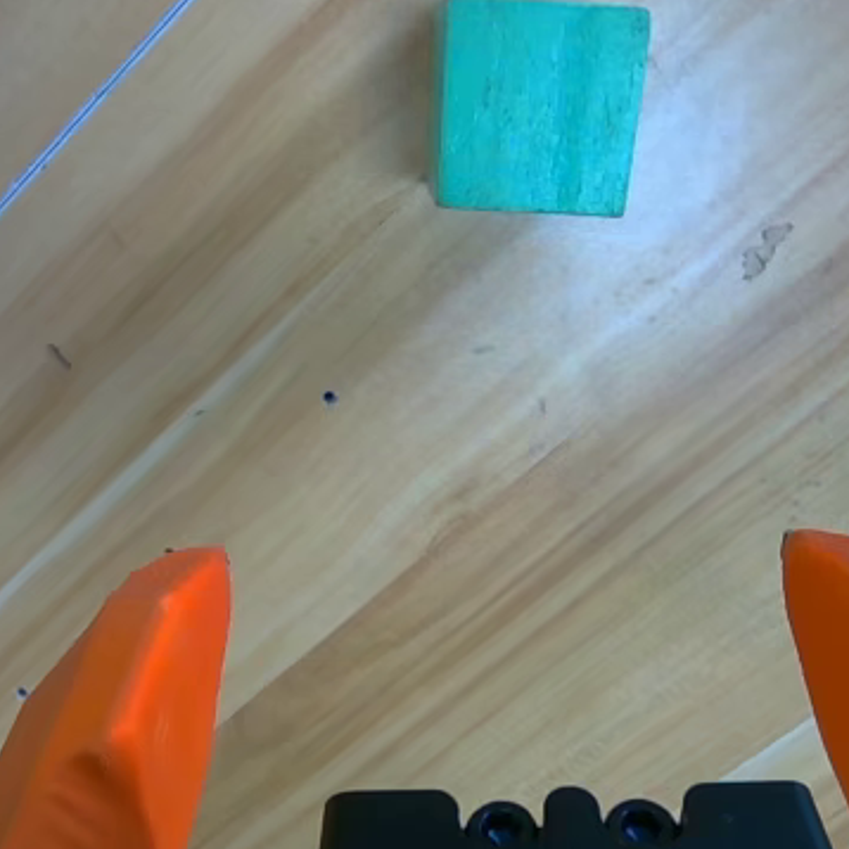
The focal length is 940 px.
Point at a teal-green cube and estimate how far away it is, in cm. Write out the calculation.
Position in the image: (539, 93)
Endpoints: (440, 99), (637, 114)
Size in pixels = √((637 - 440)² + (114 - 99)²) = 198 px
Actual size ≈ 4.0 cm
Depth = focal length × actual size / size in pixels = 940 × 4.0 / 198 = 19.0 cm
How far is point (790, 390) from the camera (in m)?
0.265
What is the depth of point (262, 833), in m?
0.323
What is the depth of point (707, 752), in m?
0.324
